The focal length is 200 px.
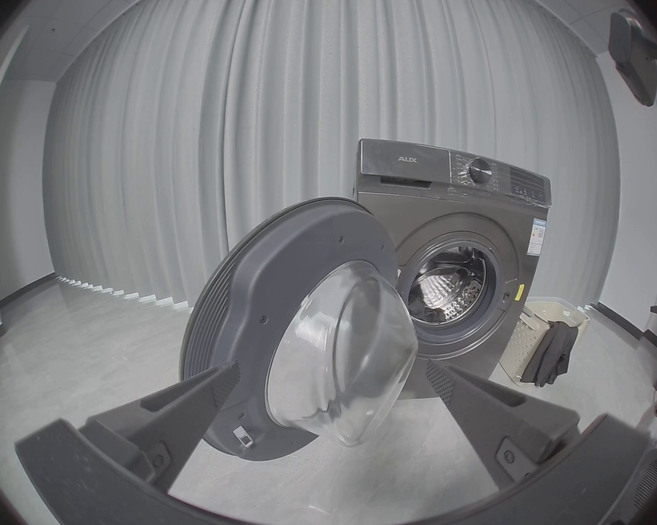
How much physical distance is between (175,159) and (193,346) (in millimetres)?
1248

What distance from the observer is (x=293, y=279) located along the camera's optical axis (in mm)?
195

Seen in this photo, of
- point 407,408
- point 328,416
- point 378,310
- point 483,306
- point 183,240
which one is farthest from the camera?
point 183,240

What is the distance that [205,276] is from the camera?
3.537ft

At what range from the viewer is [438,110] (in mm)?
791

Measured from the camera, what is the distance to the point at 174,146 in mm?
856

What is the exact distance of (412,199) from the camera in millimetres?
428

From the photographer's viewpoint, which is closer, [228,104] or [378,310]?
[378,310]

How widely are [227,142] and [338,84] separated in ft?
2.026

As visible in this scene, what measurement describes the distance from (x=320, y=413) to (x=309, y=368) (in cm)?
5.7

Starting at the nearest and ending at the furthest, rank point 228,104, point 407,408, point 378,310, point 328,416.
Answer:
point 328,416
point 378,310
point 407,408
point 228,104

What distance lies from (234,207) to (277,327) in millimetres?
951

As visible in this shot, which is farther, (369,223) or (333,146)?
(333,146)

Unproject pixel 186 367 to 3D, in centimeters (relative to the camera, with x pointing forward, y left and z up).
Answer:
(14.2, 12.8, -9.4)

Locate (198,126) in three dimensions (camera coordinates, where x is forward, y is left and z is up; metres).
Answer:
(0.812, 0.697, 0.728)

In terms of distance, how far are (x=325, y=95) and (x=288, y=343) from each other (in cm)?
108.9

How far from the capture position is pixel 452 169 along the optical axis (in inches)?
15.44

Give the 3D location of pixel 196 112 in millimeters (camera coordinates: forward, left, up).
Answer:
(785, 709, 813)

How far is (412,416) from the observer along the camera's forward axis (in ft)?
1.876

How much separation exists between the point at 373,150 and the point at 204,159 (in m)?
0.948

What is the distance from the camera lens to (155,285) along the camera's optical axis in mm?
1141

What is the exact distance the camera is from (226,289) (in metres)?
0.166
